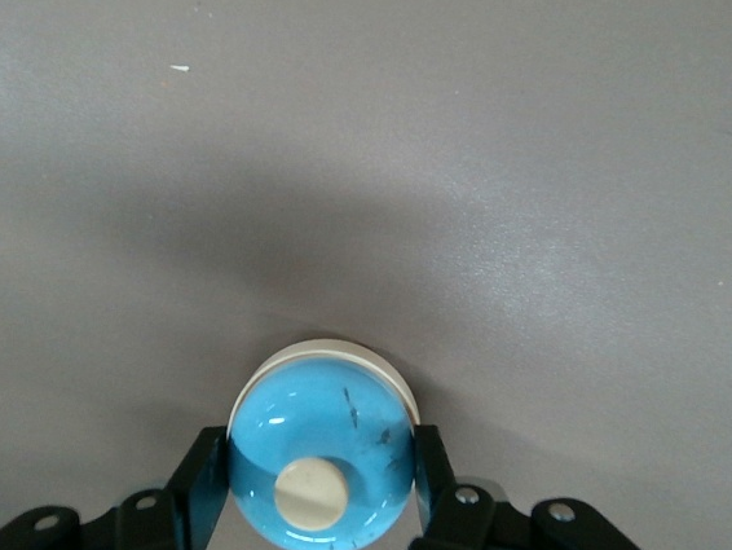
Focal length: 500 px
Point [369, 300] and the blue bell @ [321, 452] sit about 6 cm from each other.
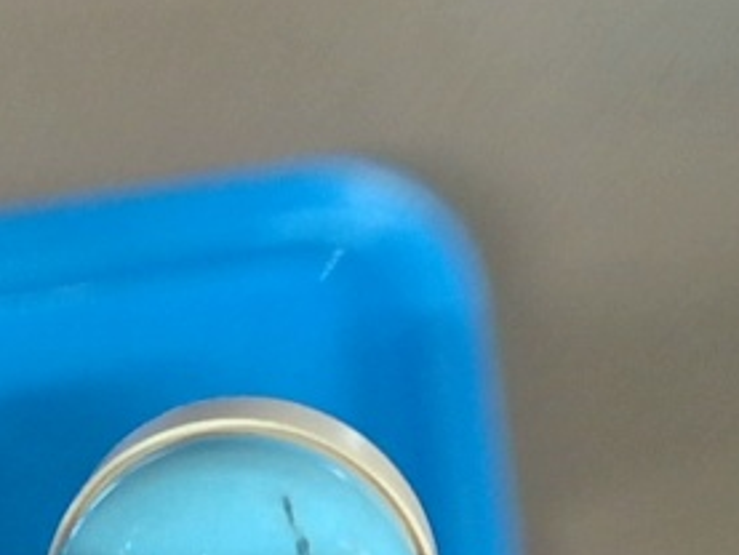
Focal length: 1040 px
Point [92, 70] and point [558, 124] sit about 12 cm from each other.
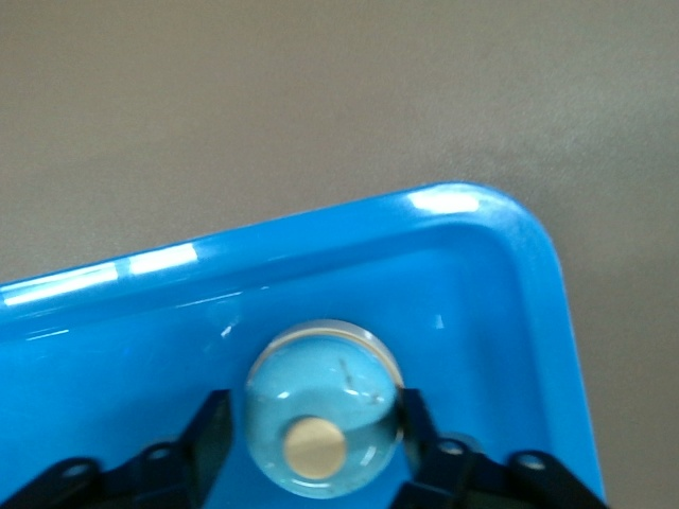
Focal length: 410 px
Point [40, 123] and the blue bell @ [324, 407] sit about 17 cm from each other.
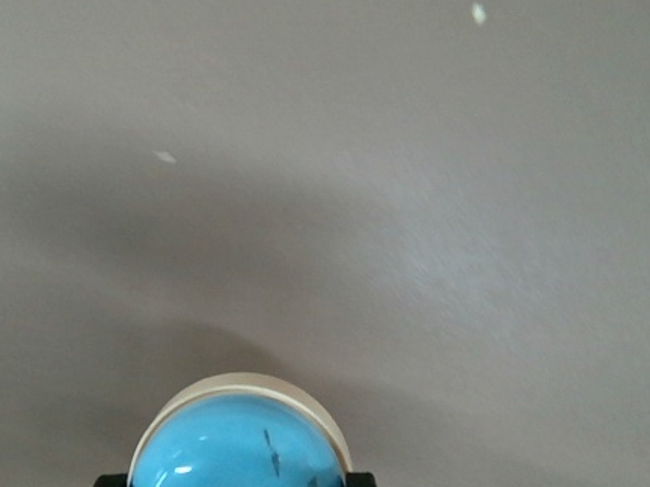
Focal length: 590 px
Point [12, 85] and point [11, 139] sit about 2 cm from each other.
